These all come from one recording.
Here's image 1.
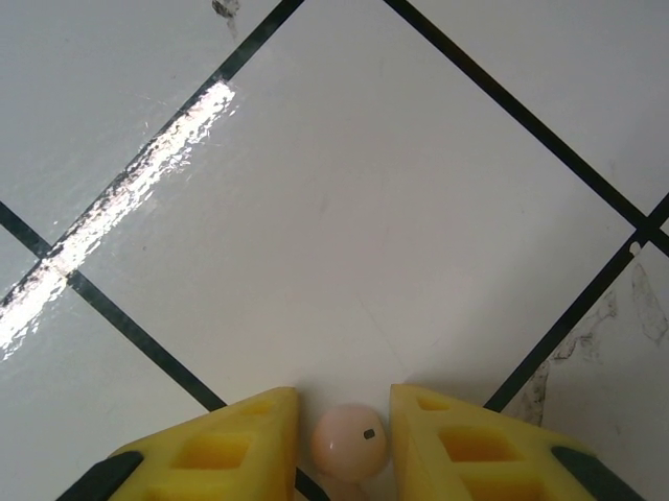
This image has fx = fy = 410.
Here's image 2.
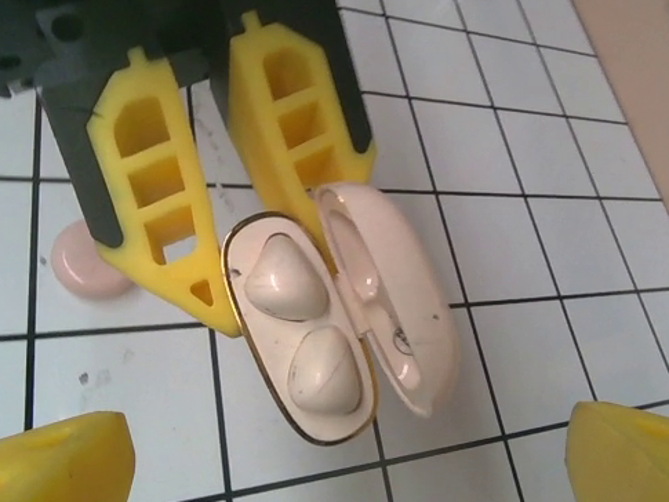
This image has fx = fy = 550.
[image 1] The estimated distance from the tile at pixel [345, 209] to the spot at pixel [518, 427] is 6cm.
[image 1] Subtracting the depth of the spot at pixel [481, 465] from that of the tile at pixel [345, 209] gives 4cm.
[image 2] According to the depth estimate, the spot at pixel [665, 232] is 57cm from the camera.
